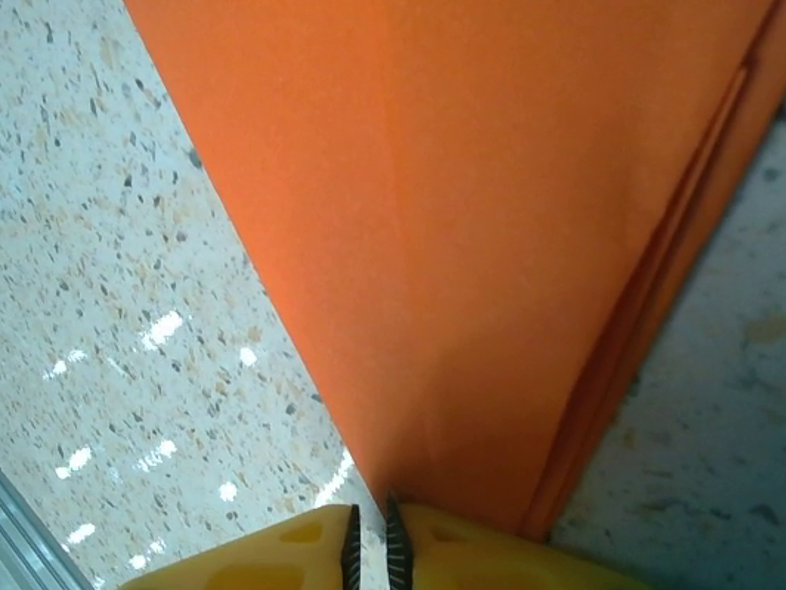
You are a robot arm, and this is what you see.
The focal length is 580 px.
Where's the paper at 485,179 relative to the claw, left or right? right
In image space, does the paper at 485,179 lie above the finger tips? yes
